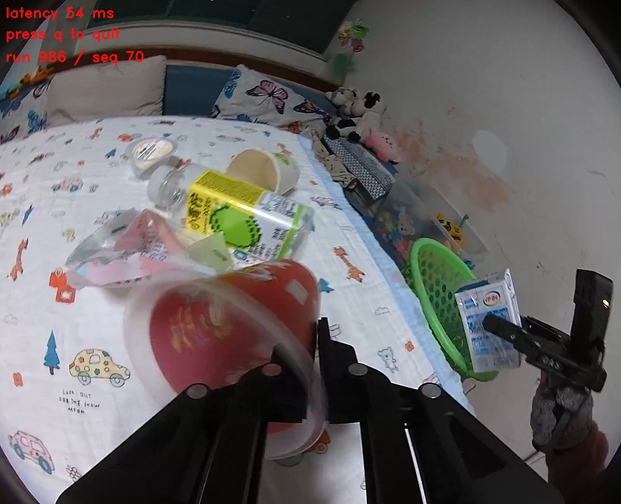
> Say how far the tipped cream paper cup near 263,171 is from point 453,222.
Looks like 96.4 cm.
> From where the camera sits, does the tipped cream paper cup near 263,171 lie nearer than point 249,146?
Yes.
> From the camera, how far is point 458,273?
I'd estimate 43.1 cm.
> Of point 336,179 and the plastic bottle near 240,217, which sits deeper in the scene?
Point 336,179 sits farther back.
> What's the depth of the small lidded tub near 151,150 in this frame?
That's 22.5 cm.
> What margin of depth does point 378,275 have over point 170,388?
Around 17.8 cm deeper.
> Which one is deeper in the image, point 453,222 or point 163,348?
I'd go with point 453,222.
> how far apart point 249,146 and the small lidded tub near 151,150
My estimate is 19.0 cm.
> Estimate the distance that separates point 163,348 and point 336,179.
105.8 cm or so.
